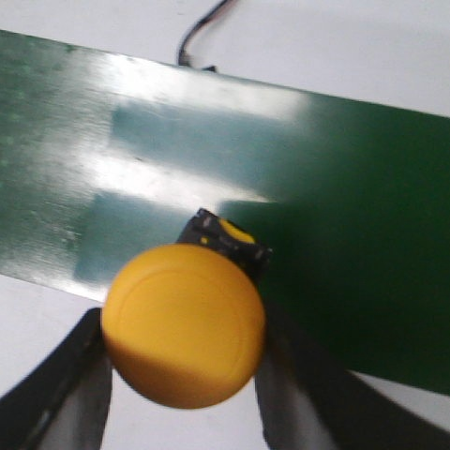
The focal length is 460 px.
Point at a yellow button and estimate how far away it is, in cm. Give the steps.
Location: (184, 313)
Endpoints: (183, 244), (183, 407)
Size in the image = 407 - 244 = 163 px
Actual size ~ 3.5 cm
Distance from the camera = focal length * actual size / size in the image = 460 * 3.5 / 163 = 9.9 cm
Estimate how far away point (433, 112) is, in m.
0.32
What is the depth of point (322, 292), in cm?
25.8
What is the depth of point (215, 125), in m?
0.27
